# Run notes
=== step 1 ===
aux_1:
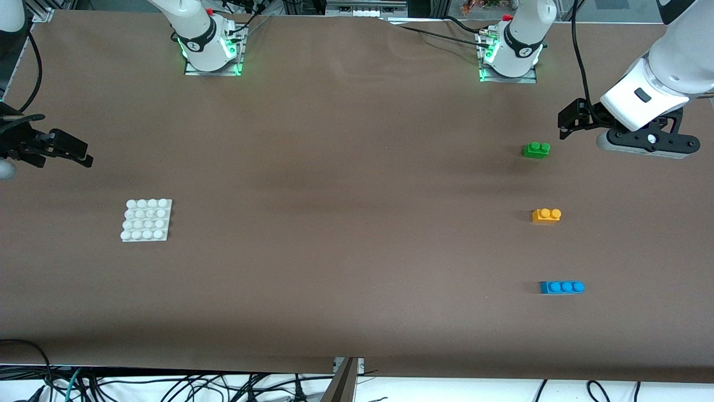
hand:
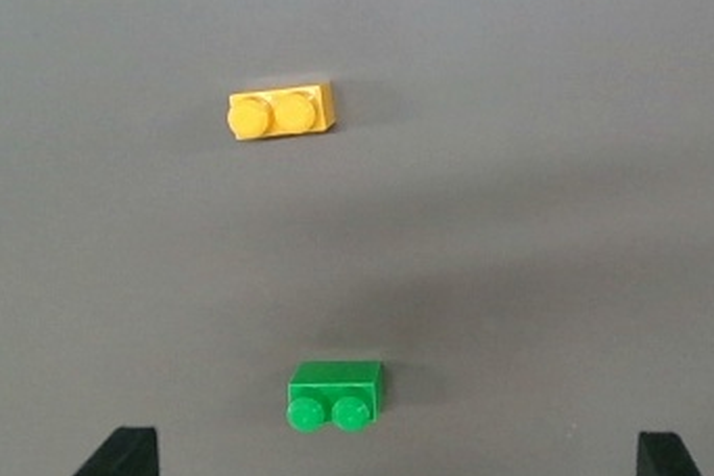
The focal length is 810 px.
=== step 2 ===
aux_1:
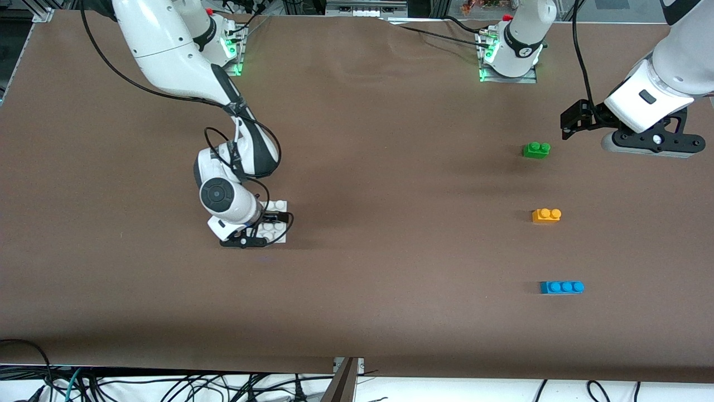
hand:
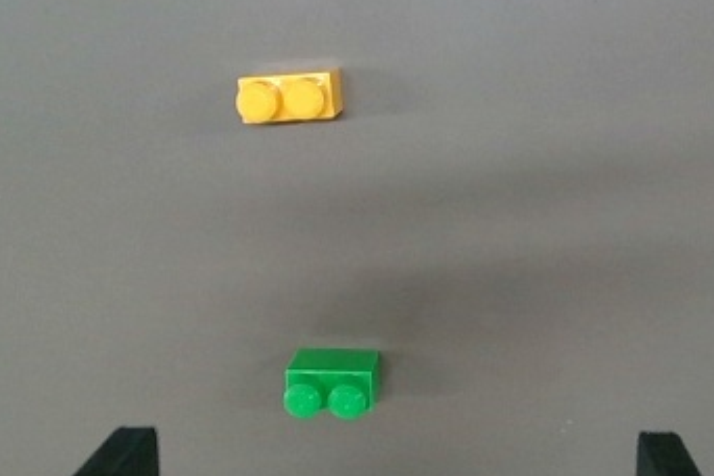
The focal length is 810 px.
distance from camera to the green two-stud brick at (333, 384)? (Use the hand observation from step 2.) ~57.6cm.
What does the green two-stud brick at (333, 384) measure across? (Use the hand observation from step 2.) ~6.7cm.
